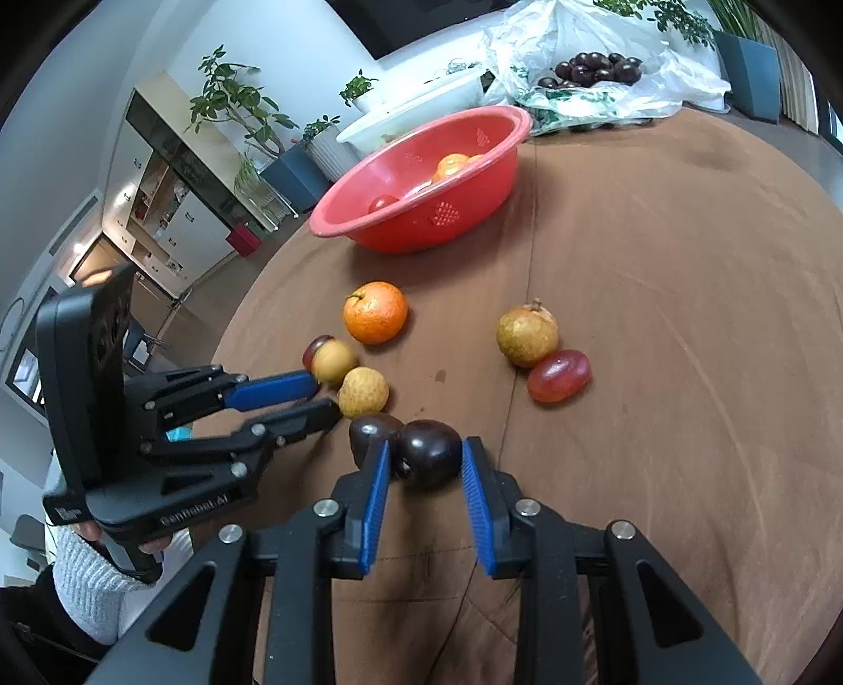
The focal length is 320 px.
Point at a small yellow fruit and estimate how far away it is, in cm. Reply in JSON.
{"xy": [364, 391], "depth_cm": 15.5}
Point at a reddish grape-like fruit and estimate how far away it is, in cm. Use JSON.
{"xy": [320, 341], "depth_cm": 19.5}
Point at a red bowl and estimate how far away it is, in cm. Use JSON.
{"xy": [428, 215], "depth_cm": 18.0}
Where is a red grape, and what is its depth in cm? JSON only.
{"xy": [560, 374], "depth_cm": 11.5}
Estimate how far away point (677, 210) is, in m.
0.136
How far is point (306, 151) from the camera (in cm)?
186.4
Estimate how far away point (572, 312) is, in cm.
14.2
